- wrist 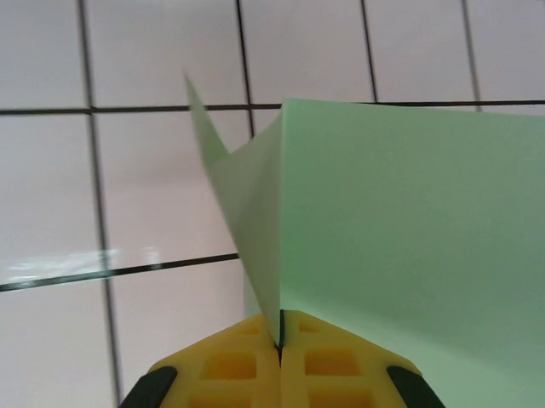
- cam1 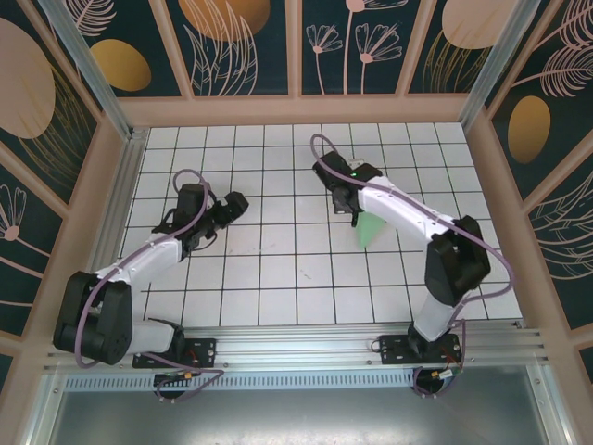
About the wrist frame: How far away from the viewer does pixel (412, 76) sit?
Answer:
About 27 cm
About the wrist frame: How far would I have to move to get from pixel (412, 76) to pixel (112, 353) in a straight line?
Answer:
About 29 cm
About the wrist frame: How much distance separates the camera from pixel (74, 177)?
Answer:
About 20 cm
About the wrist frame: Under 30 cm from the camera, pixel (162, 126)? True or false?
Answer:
True
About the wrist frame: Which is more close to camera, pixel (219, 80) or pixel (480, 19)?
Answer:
Pixel (219, 80)
